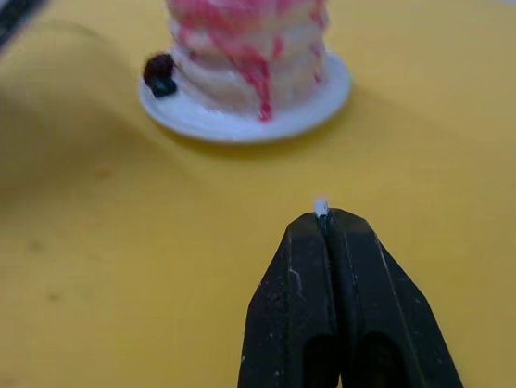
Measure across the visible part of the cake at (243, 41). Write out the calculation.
Real size ≈ 7.3 cm
Edges: (175, 41), (322, 41)
Apparent size = 322 - 175 = 147 px
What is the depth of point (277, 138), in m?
0.18
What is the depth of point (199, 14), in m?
0.16
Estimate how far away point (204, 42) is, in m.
0.17
